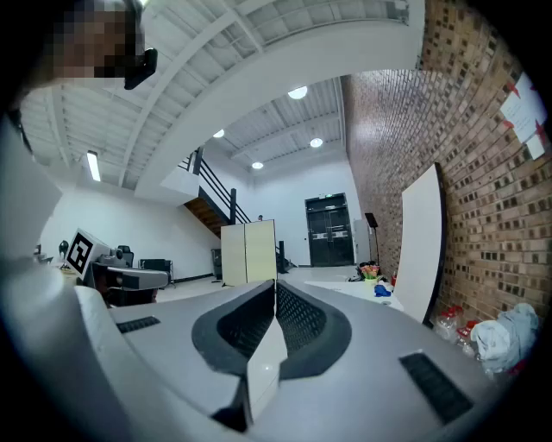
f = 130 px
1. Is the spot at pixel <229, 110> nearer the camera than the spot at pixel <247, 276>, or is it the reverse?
The spot at pixel <229, 110>.
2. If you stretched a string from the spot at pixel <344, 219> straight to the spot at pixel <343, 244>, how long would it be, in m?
1.12m.
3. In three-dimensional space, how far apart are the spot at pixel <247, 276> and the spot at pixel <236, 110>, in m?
3.48m.
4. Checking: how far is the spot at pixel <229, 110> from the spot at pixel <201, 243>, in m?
4.54m.
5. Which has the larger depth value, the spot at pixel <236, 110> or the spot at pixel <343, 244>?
The spot at pixel <343, 244>.
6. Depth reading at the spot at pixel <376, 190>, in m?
2.74m.
